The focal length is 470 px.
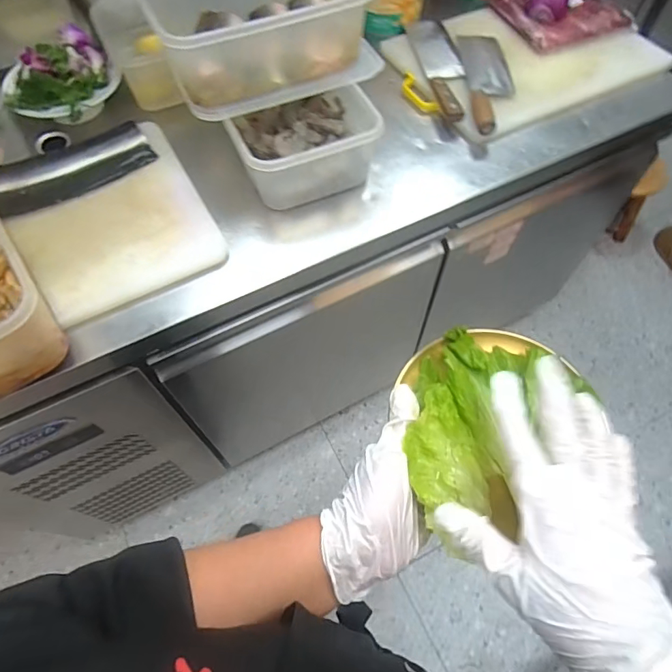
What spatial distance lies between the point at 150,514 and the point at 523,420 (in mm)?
1204

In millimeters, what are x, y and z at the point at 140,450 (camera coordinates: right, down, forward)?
(-374, 219, 890)

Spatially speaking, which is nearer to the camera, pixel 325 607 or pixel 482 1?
pixel 325 607

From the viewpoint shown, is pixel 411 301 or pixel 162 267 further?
pixel 411 301

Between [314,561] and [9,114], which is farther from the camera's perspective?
[9,114]

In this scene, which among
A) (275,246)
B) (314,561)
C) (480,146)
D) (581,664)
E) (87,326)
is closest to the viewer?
(581,664)

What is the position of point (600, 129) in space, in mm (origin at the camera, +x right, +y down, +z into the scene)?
(466, -363, 820)

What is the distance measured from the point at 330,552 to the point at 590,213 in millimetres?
1156

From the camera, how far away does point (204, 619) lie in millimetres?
278

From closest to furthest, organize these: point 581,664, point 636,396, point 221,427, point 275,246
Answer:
point 581,664 → point 275,246 → point 221,427 → point 636,396

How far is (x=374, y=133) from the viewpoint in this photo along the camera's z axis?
0.667 m

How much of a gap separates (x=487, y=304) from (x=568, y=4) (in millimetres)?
716

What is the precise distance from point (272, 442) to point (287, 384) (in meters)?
0.173

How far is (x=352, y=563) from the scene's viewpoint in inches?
12.02

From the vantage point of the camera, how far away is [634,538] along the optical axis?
28.1 centimetres

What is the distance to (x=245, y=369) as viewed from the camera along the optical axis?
4.199ft

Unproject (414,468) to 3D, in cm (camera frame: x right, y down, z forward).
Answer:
(5.6, 9.5, 33.3)

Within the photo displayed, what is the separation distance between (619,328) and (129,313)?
1.573m

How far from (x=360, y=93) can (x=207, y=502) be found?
1.080 meters

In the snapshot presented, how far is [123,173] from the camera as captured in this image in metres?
0.741

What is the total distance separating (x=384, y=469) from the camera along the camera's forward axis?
325 mm

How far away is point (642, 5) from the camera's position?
106.5cm

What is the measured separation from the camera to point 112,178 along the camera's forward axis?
2.410 ft
